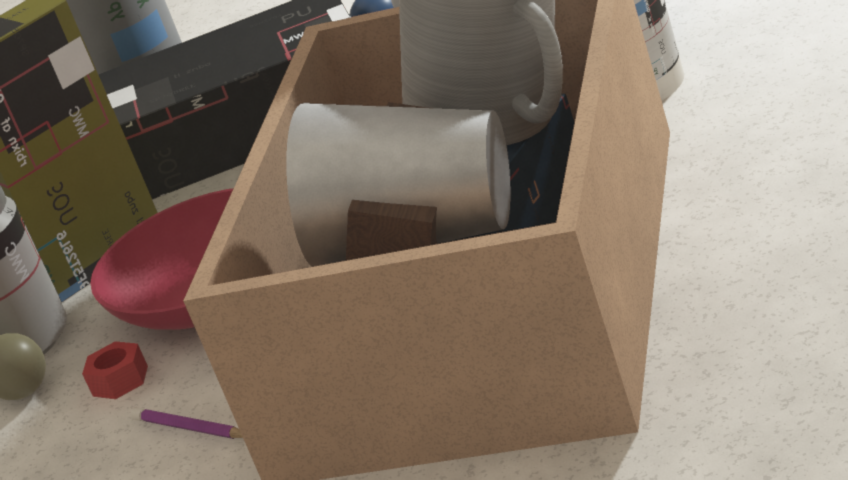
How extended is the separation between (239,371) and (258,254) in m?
0.084

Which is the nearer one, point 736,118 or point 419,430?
point 419,430

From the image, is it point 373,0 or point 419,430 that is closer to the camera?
point 419,430

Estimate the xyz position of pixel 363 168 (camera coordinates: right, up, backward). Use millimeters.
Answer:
(-31, 36, -1027)

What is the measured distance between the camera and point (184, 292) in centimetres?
125.2

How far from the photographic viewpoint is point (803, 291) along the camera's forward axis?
3.467 feet

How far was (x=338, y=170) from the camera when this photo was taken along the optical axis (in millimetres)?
1028

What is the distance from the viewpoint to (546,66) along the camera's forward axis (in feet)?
3.490

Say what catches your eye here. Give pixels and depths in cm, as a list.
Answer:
- nut (115, 370): 116.9 cm
- pencil (185, 423): 111.9 cm

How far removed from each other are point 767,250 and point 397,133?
0.721ft

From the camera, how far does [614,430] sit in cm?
99.8

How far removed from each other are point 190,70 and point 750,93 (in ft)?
1.286

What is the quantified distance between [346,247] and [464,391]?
0.099 metres

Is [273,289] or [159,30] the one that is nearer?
[273,289]

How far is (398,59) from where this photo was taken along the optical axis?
1.236m

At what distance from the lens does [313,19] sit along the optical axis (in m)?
1.410

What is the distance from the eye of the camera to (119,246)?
1268 millimetres

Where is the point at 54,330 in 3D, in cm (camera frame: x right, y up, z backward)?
(-22.7, -5.6, -124.6)
